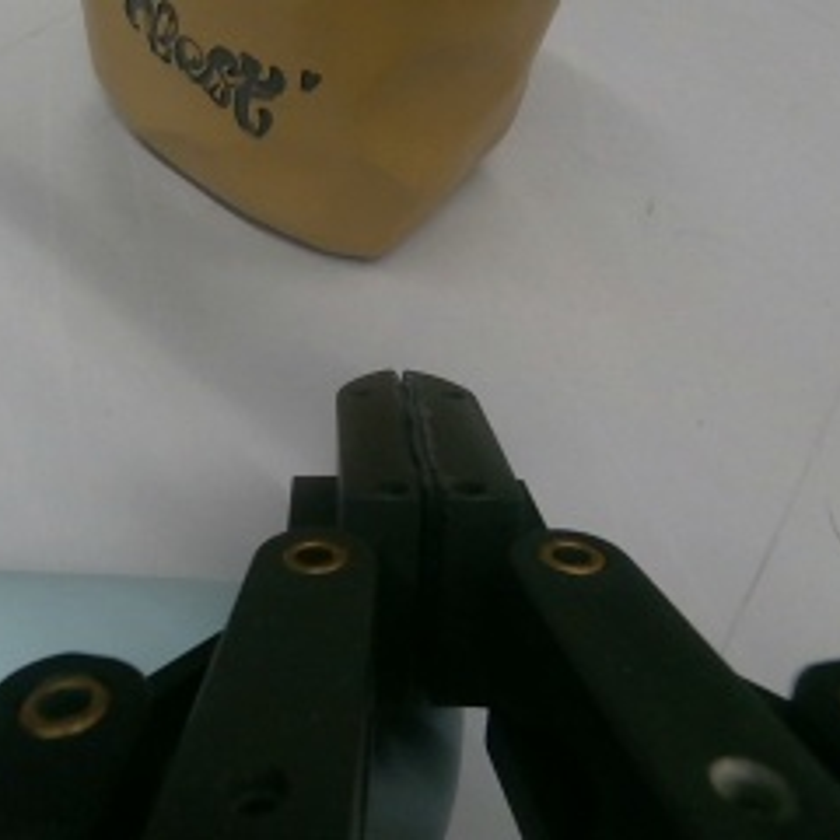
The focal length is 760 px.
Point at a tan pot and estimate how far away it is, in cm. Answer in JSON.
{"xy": [327, 106], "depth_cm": 11.6}
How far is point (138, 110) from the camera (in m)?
0.14
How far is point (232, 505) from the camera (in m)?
0.12
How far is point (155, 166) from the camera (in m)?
0.15
